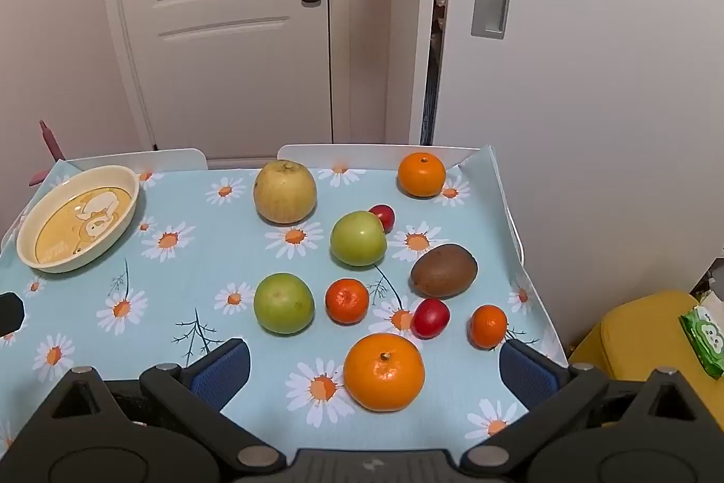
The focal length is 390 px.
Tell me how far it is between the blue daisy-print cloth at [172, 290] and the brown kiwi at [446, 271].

27.8 cm.

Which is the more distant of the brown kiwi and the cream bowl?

The cream bowl.

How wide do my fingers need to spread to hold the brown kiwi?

6.3 cm.

